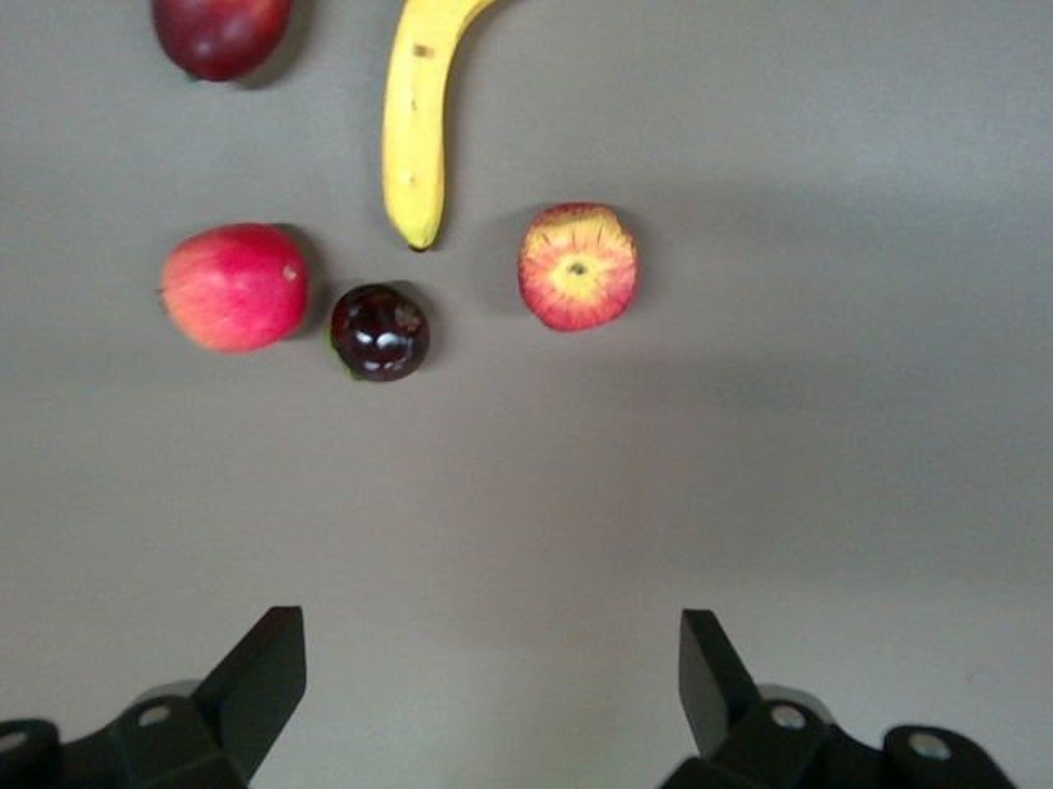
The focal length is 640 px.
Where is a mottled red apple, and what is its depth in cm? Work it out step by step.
Location: (236, 278)
Edges: (162, 287), (306, 287)
Size in pixels = 306 − 162 = 144 px
Real size ≈ 7.7 cm
Depth = focal length × real size ÷ size in pixels = 640 × 7.7 ÷ 144 = 34.2 cm
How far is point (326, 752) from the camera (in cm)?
56.0
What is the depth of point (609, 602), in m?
0.495
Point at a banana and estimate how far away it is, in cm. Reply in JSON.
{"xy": [430, 32], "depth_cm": 32.6}
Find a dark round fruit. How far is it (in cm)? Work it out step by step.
Location: (379, 329)
Edges: (329, 332), (428, 332)
Size in pixels = 428 − 329 = 99 px
Real size ≈ 5.8 cm
Depth = focal length × real size ÷ size in pixels = 640 × 5.8 ÷ 99 = 37.5 cm
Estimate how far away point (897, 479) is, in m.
0.451
